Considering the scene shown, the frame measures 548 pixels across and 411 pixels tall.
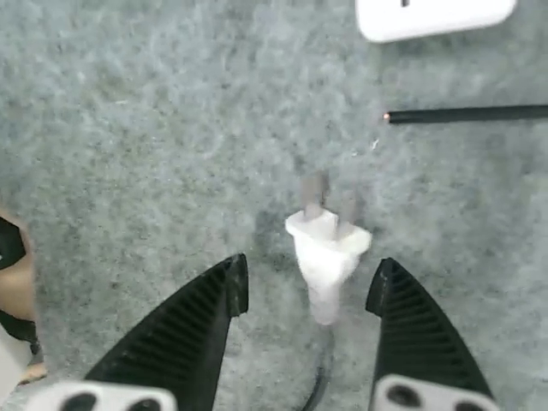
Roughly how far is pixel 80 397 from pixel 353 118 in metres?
0.091

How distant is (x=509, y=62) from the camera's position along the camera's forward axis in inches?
3.84

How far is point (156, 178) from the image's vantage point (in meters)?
0.126

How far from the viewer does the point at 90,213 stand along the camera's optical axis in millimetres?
135

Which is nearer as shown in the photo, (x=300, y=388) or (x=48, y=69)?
(x=48, y=69)

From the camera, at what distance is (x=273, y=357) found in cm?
15.8

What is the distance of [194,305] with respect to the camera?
0.339ft

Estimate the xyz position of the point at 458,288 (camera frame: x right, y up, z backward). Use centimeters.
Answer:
(6.0, -2.8, -13.3)

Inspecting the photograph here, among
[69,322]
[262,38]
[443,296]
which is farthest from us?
[69,322]

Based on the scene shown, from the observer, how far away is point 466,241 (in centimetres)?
12.3

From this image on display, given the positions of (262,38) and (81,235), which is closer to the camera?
(262,38)

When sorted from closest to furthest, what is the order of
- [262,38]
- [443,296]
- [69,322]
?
[262,38] < [443,296] < [69,322]

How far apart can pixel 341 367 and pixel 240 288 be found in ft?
0.226

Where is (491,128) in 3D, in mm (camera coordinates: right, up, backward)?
(57, 21, -106)

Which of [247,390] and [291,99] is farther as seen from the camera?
[247,390]

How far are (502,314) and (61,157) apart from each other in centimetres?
15.9

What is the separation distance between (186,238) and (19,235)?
6.4 centimetres

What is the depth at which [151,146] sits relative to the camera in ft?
0.396

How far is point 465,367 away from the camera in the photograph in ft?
0.267

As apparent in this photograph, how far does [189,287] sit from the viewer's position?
10.9 centimetres

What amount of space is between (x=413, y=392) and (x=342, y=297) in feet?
0.215

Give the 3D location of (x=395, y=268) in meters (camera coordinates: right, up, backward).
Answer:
(0.035, -0.019, -0.120)

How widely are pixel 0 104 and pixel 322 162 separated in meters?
0.101
